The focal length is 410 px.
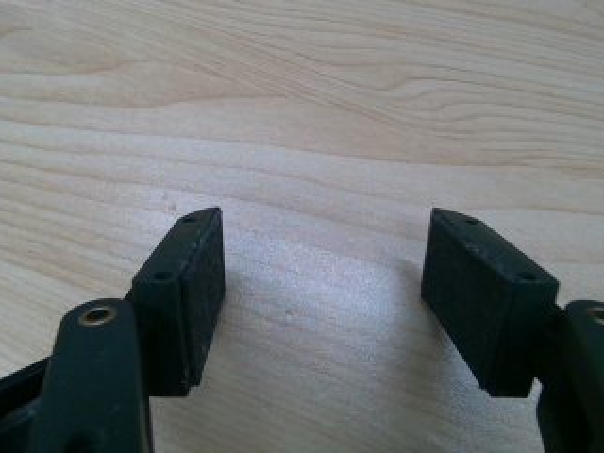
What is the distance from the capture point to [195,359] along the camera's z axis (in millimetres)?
72

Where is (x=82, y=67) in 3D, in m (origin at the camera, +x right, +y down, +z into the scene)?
(-0.084, -0.061, 0.154)

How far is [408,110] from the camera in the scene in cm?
15.0

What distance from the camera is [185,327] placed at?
0.227 ft

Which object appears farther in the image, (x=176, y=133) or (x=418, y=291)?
(x=176, y=133)

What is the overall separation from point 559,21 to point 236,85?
140mm

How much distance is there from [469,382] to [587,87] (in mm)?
126

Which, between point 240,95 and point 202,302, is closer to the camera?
point 202,302

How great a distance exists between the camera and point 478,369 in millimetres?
78

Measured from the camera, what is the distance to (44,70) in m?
0.152

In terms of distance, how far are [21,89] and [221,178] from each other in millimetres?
86

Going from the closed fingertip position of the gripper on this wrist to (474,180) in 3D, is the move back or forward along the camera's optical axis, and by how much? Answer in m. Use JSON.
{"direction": "forward", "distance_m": 0.025}

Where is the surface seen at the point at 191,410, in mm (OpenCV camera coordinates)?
(-28, 46, 102)

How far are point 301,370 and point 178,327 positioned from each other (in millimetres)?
49

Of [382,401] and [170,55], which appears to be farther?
[170,55]

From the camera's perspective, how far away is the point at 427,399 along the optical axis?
10.5cm

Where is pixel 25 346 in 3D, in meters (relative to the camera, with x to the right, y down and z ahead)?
(-0.074, 0.032, 0.107)

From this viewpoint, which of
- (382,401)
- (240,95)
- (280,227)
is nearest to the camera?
(382,401)

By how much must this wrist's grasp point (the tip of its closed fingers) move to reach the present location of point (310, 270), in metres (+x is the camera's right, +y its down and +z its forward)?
(-0.004, 0.006, 0.007)

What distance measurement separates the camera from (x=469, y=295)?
3.18 inches

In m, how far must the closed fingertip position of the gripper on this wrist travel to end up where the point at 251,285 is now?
0.023

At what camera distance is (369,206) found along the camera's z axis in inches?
5.15

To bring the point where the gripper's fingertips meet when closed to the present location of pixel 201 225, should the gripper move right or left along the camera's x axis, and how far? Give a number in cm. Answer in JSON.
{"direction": "left", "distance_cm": 2.7}

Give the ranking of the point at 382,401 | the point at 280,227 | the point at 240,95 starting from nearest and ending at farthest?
the point at 382,401 < the point at 280,227 < the point at 240,95

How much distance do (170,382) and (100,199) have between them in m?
0.079

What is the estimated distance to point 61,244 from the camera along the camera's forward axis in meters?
0.121

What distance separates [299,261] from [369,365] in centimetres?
3.5
